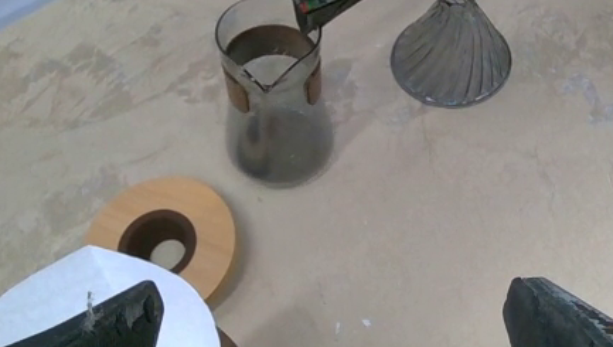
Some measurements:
The depth gap between the surface at column 602, row 223 and the farther surface at column 523, row 75 is 77 millimeters.
The actual distance between the surface at column 9, row 63 and the surface at column 244, row 245 is close to 321 millimeters.
From the lens, the surface at column 453, row 54 is about 523 millimeters away.
Of the pair the surface at column 9, row 63 and the surface at column 392, row 150, the one farther out is the surface at column 9, row 63.
The direct distance between the surface at column 521, row 44 and the surface at column 602, row 223 works out to 188 millimeters.
The surface at column 244, row 245 sits 494 millimeters from the camera.
